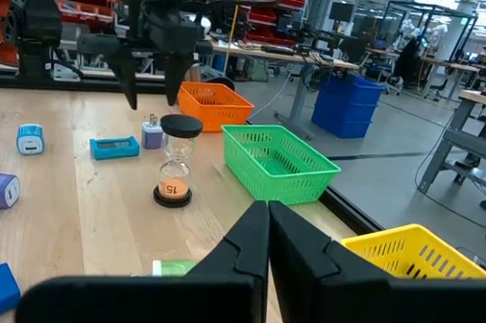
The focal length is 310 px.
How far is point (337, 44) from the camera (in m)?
3.38
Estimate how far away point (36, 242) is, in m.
0.29
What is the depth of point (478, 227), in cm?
232.4
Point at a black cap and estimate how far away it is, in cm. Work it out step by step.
Position in the image: (182, 126)
Edge pixels: (161, 126), (202, 126)
Apparent size = 202 - 161 = 41 px
Actual size ≈ 4.4 cm
Distance = focal length × actual size / apparent size = 310 × 4.4 / 41 = 33.3 cm
